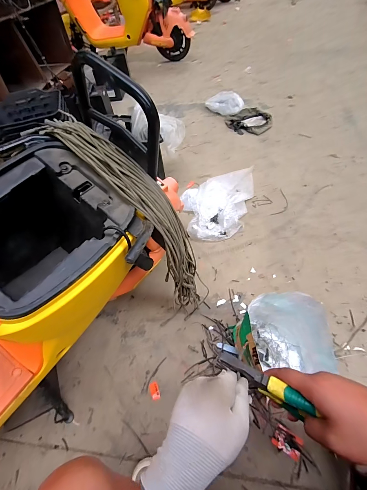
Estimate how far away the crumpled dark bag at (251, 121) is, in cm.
167.2
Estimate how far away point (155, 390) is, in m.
0.765
